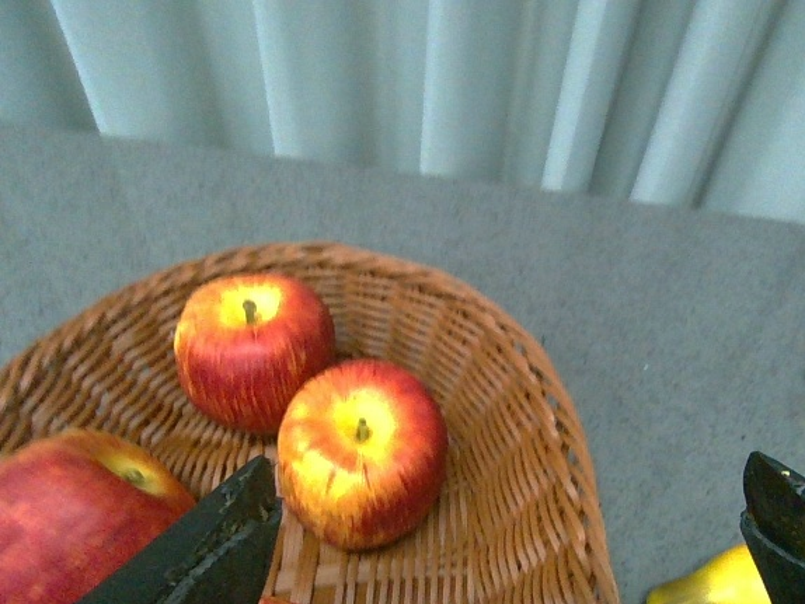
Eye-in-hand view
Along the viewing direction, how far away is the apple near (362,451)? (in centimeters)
Somewhere near 20.3 cm.
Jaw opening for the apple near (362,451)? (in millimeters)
About 63 mm across.
